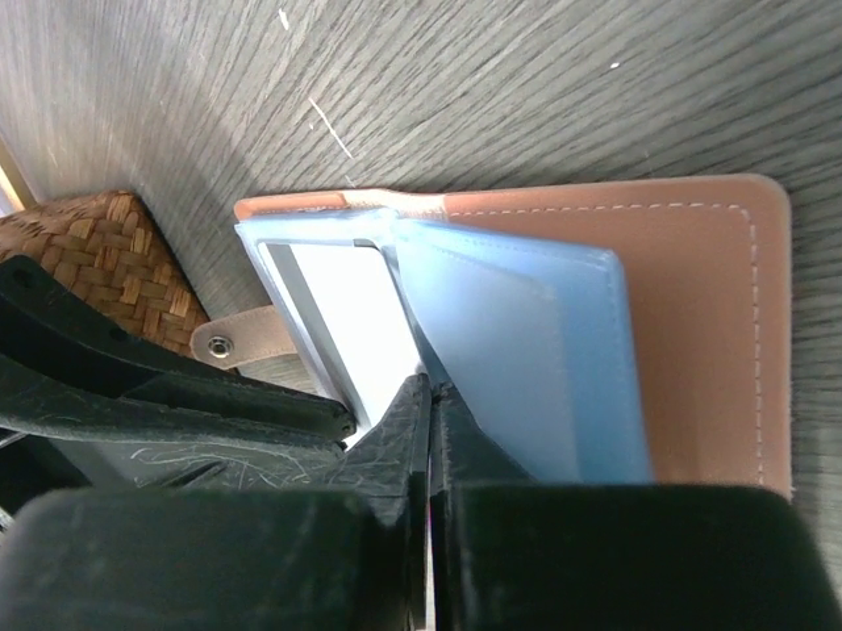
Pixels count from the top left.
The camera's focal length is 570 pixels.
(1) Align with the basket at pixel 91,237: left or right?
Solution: left
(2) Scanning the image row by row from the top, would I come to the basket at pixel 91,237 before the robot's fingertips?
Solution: yes
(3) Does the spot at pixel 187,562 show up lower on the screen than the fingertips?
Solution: yes
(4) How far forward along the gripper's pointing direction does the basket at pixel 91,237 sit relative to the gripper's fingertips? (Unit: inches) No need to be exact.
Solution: 4
